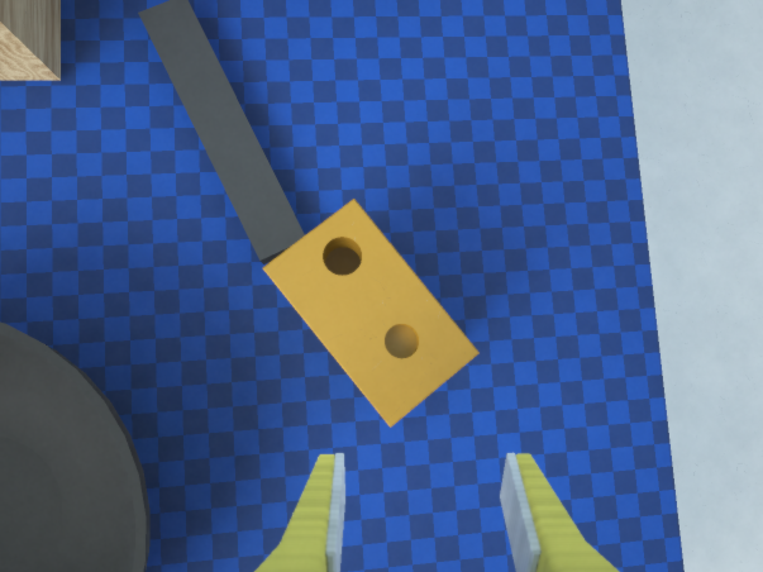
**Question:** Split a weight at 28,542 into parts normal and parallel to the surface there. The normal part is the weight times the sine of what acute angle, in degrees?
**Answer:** Approx. 90°

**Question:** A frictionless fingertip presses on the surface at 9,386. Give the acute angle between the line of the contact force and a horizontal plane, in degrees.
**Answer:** Approx. 54°

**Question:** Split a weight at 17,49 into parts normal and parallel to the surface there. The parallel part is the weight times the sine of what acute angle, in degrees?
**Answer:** Approx. 90°

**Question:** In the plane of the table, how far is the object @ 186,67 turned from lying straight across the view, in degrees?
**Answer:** Approx. 63°

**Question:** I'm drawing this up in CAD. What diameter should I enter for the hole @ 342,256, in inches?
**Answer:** Approx. 0.5 inches

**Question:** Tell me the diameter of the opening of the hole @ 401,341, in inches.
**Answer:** Approx. 0.4 inches

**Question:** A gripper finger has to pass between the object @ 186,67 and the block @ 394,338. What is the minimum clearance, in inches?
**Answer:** Approx. 0.3 inches

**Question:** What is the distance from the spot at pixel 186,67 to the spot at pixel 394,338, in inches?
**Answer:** Approx. 5.4 inches

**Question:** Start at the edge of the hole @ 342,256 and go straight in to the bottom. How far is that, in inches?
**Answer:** Approx. 0.6 inches

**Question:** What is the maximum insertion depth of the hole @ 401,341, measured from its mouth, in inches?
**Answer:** Approx. 0.2 inches

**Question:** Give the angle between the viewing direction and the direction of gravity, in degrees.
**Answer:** Approx. 8°

